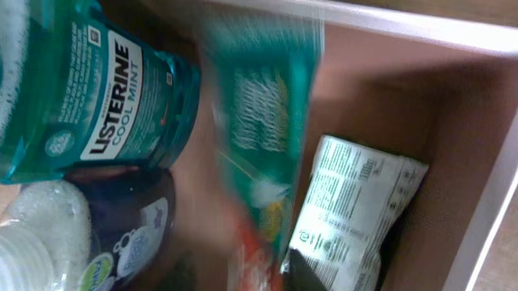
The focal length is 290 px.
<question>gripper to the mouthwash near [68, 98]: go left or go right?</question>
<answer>left</answer>
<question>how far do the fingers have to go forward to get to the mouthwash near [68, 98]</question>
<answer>0.034 m</answer>
